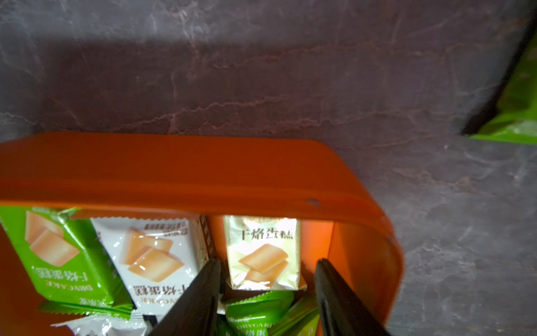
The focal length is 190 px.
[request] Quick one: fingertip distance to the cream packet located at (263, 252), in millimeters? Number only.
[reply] 15
